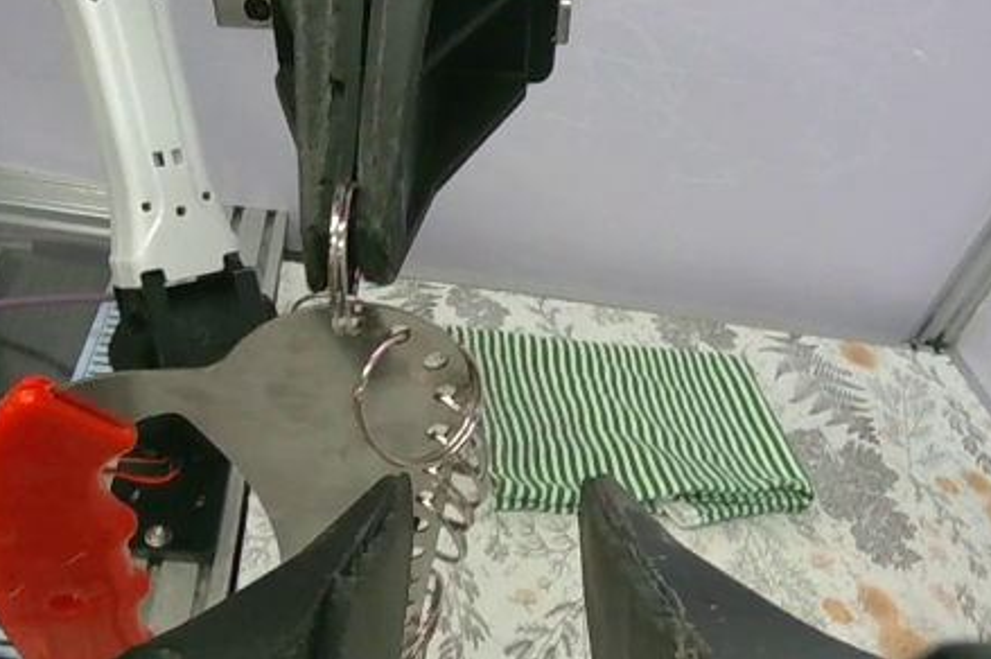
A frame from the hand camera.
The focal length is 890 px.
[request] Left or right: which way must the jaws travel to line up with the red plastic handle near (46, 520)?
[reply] left
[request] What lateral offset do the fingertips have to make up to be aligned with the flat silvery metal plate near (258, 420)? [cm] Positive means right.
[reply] -4
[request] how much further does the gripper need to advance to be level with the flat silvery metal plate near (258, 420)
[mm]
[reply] 6
